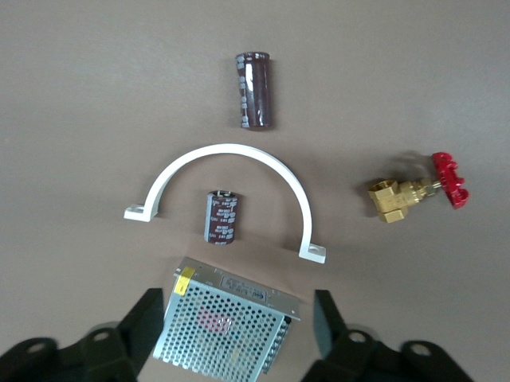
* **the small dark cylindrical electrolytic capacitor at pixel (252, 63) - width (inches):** 1.0
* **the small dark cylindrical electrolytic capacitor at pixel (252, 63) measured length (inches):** 2.4
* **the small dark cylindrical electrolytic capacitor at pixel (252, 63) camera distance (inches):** 10.1
